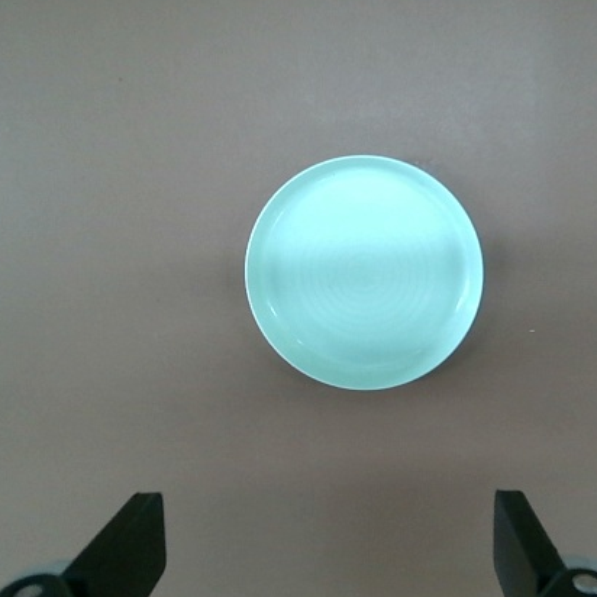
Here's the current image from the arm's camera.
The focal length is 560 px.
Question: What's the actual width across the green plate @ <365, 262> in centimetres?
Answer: Approx. 18.3cm

